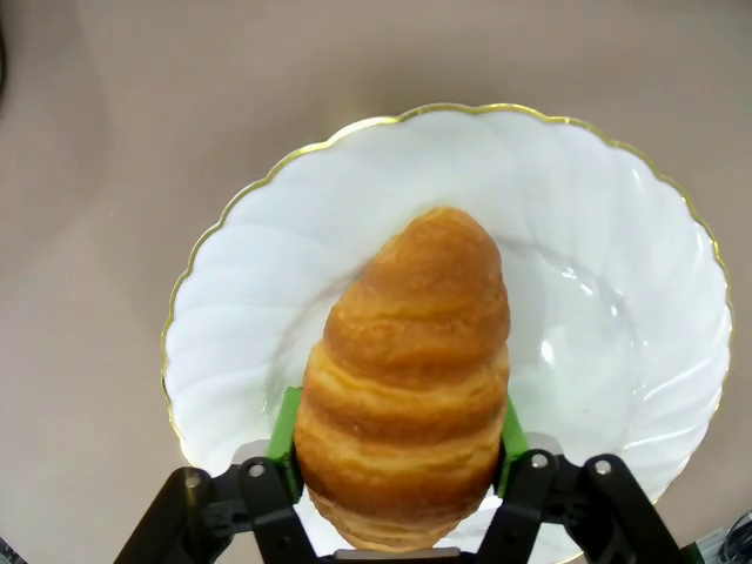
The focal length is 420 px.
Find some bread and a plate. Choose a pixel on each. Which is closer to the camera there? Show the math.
Bread: pixel (405, 376), depth ≈ 10.0 cm
Plate: pixel (611, 319), depth ≈ 12.3 cm
Comparison: 10.0 < 12.3
Closer to the camera: bread
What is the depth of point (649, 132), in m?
0.11
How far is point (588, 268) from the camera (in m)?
0.12
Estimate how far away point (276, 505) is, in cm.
8.7
